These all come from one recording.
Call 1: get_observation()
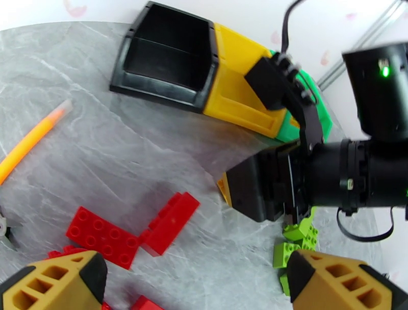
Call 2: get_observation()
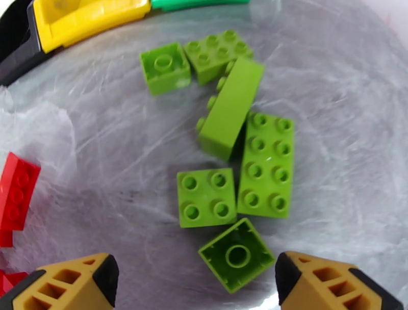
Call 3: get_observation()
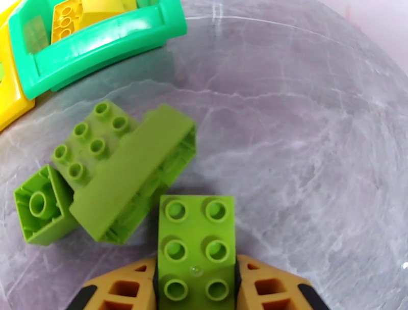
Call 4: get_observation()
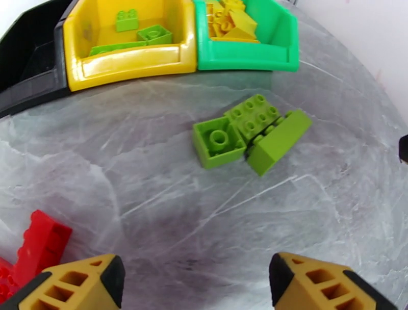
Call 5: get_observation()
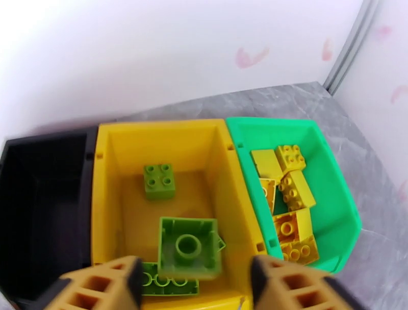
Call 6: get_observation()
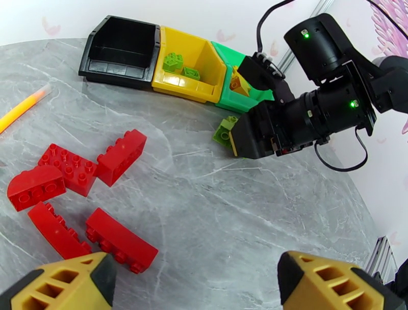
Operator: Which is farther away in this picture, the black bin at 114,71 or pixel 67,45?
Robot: pixel 67,45
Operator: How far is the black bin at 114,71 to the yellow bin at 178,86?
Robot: 4.2 inches
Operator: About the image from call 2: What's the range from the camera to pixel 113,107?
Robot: 6.3 inches
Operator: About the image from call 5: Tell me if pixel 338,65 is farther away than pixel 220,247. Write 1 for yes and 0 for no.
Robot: 1
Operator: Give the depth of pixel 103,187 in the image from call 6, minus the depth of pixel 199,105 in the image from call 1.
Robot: -1.8 inches
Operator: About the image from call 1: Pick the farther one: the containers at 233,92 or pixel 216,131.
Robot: the containers at 233,92
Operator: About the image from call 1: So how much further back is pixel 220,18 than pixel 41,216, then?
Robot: 9.0 inches
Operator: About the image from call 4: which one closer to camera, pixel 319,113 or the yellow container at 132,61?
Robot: the yellow container at 132,61
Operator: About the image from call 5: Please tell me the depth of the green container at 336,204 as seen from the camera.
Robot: 7.6 inches
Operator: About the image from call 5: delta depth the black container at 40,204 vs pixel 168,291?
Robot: 1.6 inches
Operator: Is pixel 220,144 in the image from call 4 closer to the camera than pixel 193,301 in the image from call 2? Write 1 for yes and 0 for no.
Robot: 0
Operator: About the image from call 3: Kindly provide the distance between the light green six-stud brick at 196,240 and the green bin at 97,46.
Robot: 4.8 inches
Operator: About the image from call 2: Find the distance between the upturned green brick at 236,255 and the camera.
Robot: 4.4 inches
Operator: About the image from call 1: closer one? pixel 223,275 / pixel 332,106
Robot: pixel 223,275
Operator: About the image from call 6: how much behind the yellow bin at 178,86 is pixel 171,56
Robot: 3.6 inches
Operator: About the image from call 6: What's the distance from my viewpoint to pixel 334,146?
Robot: 24.0 inches
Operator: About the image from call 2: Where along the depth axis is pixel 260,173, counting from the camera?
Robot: 4.7 inches
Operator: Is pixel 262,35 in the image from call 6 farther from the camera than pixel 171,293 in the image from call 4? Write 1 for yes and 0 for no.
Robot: 1
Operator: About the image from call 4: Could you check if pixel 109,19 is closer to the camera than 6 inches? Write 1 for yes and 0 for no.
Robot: 0
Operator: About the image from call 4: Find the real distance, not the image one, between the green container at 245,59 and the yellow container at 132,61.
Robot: 4.2 inches
